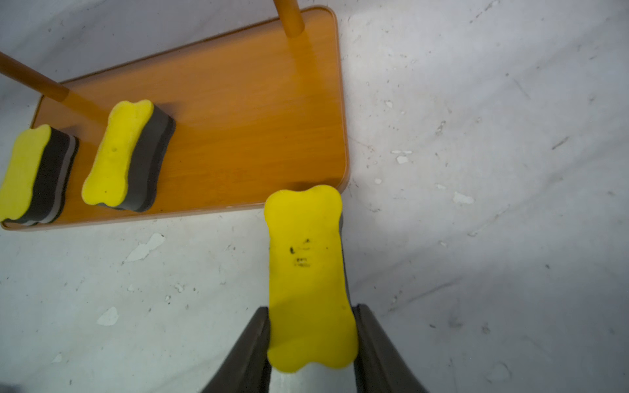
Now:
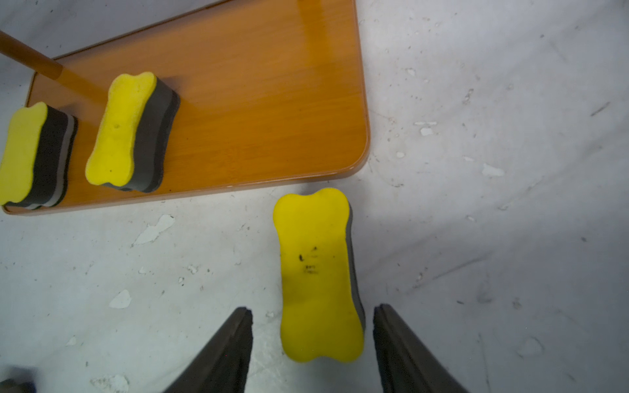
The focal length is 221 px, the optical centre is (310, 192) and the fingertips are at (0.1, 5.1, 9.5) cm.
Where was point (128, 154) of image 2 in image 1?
[123, 176]
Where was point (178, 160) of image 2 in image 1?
[171, 182]
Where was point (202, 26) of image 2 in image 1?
[199, 57]
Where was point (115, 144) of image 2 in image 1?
[111, 167]
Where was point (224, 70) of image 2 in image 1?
[218, 98]
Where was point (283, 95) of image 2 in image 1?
[270, 122]
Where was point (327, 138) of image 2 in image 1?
[309, 164]
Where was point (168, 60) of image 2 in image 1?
[167, 87]
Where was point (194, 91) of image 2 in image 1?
[189, 117]
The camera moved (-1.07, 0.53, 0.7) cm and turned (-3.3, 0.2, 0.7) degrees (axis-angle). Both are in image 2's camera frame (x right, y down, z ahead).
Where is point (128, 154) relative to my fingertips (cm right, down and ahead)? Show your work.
Match in image 1: (123, 176)
Lens distortion: small
Without the rotation = (123, 176) rotated by (3.3, -0.2, -0.7) degrees = (120, 165)
Disparity in y = 165 − 154 = 11 px
Pixels from centre = 165 − 192 = -27 px
Depth = (focal length × move down − pixels from centre × move ahead) ÷ disparity = (221 × 0.53 − (-27) × 0.7) ÷ 11 = (117.13 − (-18.9)) ÷ 11 = 136.03 ÷ 11 = 12.4 cm
Right of the camera ≈ -10.3 cm
Down from the camera ≈ -2.0 cm
From the fingertips = (right, down, depth) − fingertips = (-10.3, -2.0, 12.4) − (0.1, 5.1, 9.5) = (-10.4, -7.1, 2.9) cm
Between the fingers? no
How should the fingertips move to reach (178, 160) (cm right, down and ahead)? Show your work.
Match in image 1: (171, 182)
Lens distortion: small, but non-square pixels can throw off triangulation
Depth ≈ 14.8 cm
Right of the camera ≈ -8.9 cm
Down from the camera ≈ -2.0 cm
From the fingertips = (right, down, depth) − fingertips = (-8.9, -2.0, 14.8) − (0.1, 5.1, 9.5) = (-9.0, -7.1, 5.3) cm
Between the fingers? no
